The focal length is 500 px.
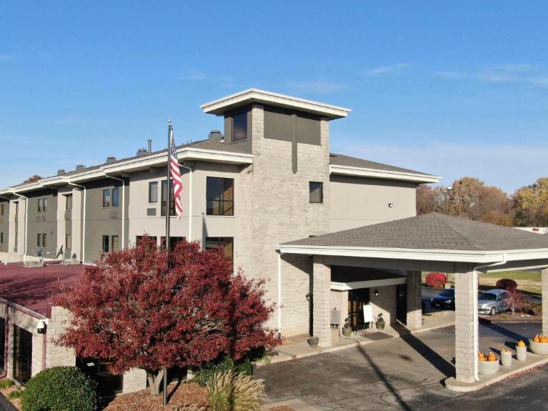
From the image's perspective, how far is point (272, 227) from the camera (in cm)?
2579

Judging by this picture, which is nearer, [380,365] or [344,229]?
[380,365]

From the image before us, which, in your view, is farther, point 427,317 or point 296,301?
point 427,317

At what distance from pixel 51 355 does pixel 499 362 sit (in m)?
17.6

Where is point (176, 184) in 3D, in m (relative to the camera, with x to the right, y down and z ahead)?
(-3.32, -0.71, 17.20)

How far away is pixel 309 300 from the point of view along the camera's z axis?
1064 inches

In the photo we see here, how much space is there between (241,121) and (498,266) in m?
14.0

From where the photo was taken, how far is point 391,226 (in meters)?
24.8

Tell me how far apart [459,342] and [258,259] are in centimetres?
1023

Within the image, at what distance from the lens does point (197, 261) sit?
16387 millimetres

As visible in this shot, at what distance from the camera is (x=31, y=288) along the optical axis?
22.3 m

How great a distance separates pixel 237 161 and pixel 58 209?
66.9 feet

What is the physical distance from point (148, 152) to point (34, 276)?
13275mm

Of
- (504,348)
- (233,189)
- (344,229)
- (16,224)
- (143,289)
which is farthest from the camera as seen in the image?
(16,224)

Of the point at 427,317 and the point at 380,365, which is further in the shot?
the point at 427,317

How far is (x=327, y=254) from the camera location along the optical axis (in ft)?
75.6

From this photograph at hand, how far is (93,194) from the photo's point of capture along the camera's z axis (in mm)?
34143

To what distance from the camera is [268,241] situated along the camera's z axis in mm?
25610

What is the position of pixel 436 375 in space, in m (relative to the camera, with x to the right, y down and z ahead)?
(6.37, 6.69, 20.01)

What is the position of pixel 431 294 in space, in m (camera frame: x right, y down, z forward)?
(14.46, 8.12, 46.61)

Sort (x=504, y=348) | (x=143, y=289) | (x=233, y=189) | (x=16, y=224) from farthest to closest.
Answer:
(x=16, y=224)
(x=233, y=189)
(x=504, y=348)
(x=143, y=289)

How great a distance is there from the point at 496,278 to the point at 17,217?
53.1 meters

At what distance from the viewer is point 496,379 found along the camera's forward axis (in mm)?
19017
